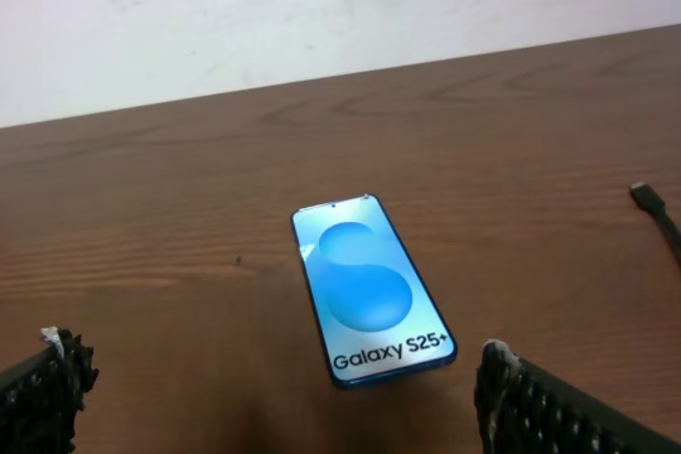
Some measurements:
gripper opening for the phone at (386, 334): 75 mm
the phone at (386, 334) observed depth: 248 mm
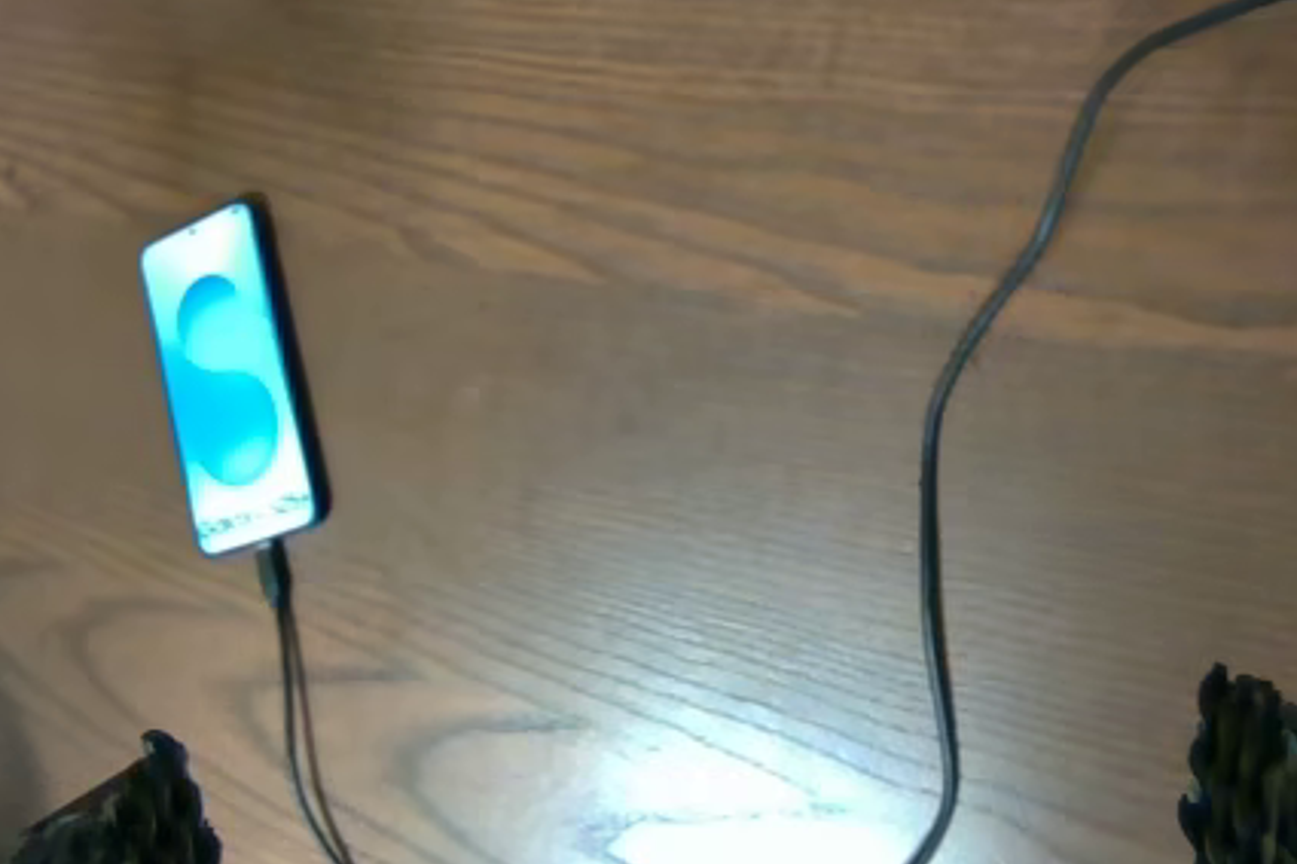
the smartphone at (218, 297) observed depth: 466 mm
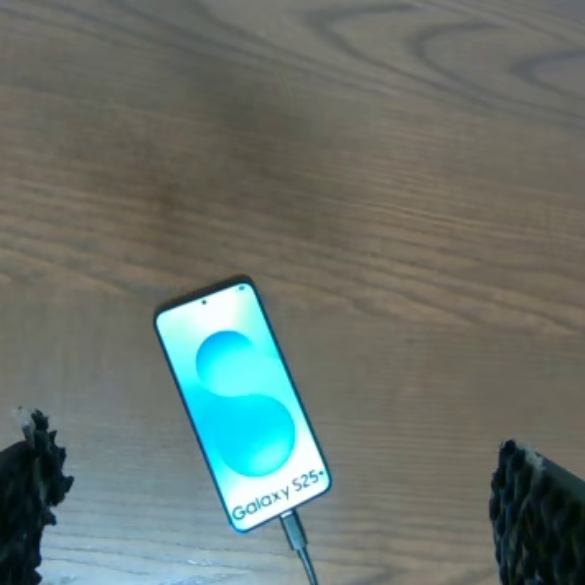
the smartphone at (251, 424) observed depth: 365 mm
